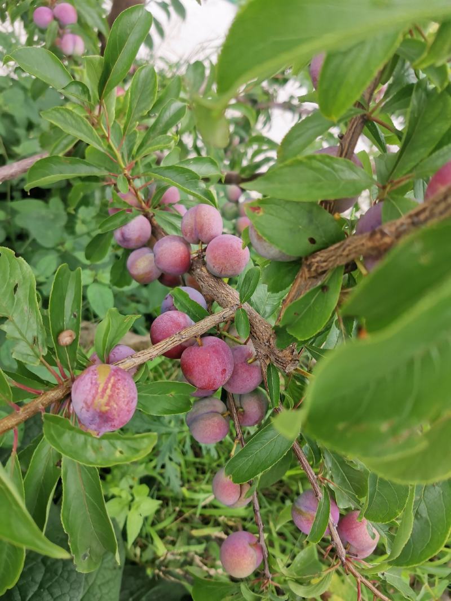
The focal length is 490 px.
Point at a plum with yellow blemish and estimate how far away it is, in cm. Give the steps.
Pixel: (104, 397)
Endpoints: (99, 435), (108, 365)
Size in the image = √((108 - 99)² + (435 - 365)²) = 71 px
Physical size ≈ 3.7 cm
Distance from the camera = focal length · physical size / size in the image = 490 · 3.7 / 71 = 25.5 cm
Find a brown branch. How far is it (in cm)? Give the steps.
Pixel: (330, 205)
Endpoints: (277, 323), (378, 74)
Size in the image = √((378 - 277)² + (323 - 74)²) = 269 px
Physical size ≈ 13.5 cm
Distance from the camera = focal length · physical size / size in the image = 490 · 13.5 / 269 = 24.6 cm
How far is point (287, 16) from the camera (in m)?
0.17
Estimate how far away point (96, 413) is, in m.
0.25
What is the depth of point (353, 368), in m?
0.15
